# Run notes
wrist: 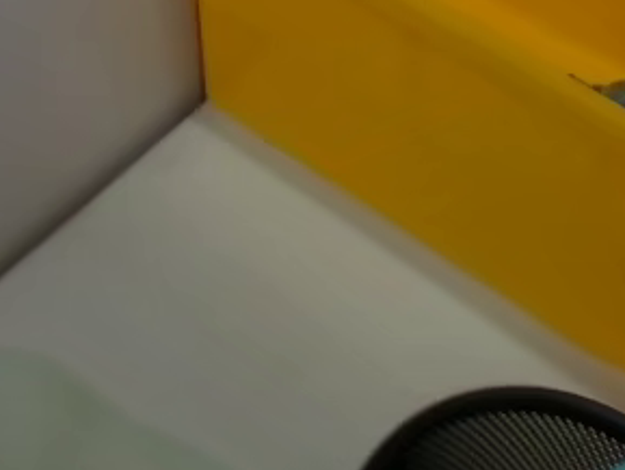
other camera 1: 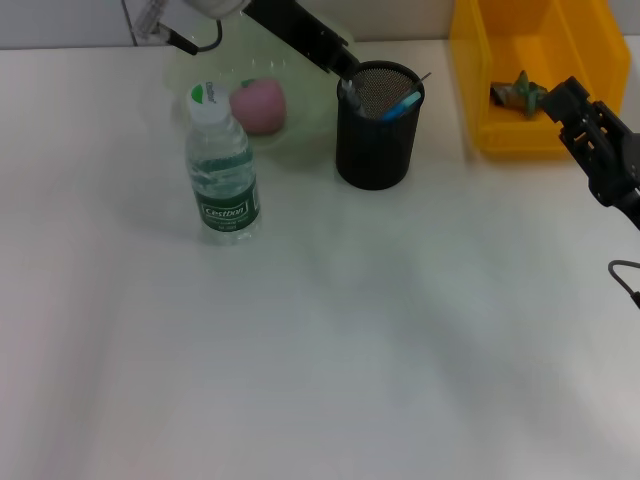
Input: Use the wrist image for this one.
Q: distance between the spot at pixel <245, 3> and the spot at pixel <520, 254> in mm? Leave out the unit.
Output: 114
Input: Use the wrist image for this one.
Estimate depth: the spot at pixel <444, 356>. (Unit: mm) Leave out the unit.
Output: 417
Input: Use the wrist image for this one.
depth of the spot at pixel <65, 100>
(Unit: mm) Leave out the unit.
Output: 406
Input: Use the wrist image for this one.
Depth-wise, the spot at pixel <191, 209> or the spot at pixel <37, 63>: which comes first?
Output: spot at pixel <37, 63>
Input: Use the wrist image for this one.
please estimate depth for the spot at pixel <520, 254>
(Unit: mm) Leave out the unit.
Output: 400
